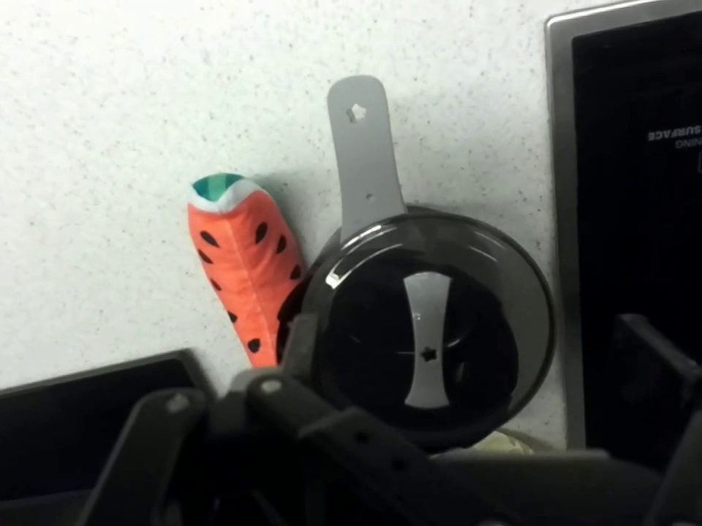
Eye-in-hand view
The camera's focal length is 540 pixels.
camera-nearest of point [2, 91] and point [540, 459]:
Point [540, 459]
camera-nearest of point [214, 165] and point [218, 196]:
Point [218, 196]
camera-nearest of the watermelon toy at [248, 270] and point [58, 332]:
The watermelon toy at [248, 270]
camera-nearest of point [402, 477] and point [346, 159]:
Point [402, 477]
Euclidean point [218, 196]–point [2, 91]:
16.4 centimetres
